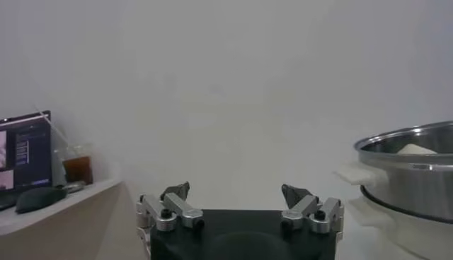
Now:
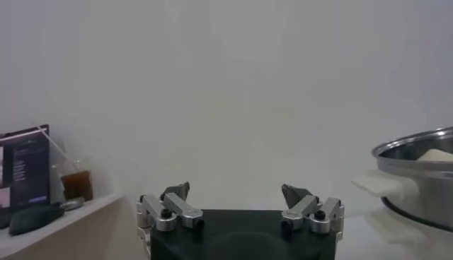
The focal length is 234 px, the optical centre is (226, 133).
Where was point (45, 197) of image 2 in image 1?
[47, 180]
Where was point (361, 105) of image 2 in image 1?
[352, 100]
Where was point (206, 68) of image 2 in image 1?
[204, 60]
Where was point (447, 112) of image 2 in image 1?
[432, 110]
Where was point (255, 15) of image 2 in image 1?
[254, 9]
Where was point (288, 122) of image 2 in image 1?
[281, 115]
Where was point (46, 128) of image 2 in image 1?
[48, 114]
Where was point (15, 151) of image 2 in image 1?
[18, 136]
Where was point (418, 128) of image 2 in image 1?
[404, 124]
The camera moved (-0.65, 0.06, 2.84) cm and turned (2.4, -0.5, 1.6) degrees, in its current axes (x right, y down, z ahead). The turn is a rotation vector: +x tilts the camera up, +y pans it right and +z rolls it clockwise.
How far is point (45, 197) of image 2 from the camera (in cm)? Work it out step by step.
Same point in image 1: (47, 180)
Lens distortion: small
Without the rotation = (47, 180) rotated by (-2.4, 0.5, -1.6) degrees = (50, 195)
Shift in x = 50 - 45 = 5 px, too small to triangulate
Depth by eye ~ 66.6 cm
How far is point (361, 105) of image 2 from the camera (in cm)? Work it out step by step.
Same point in image 1: (352, 100)
Lens distortion: small
Without the rotation = (352, 100) rotated by (-2.4, 0.5, -1.6) degrees = (353, 106)
Shift in x = 353 - 361 = -8 px, too small to triangulate
Depth by eye ~ 62.7 cm
